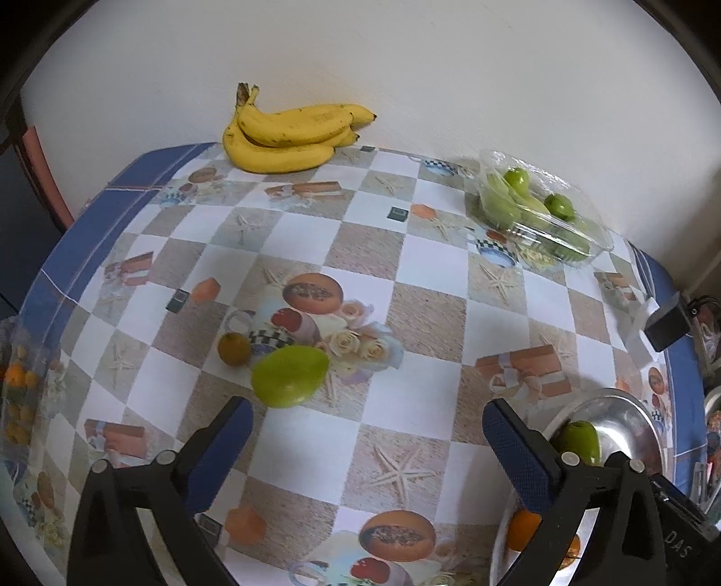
Accounting for perspective, the smaller of the green mango at (x=289, y=375) and the small brownish-orange fruit at (x=234, y=348) is the small brownish-orange fruit.
To sit at the horizontal centre of the frame, the small brownish-orange fruit at (x=234, y=348) should move right.
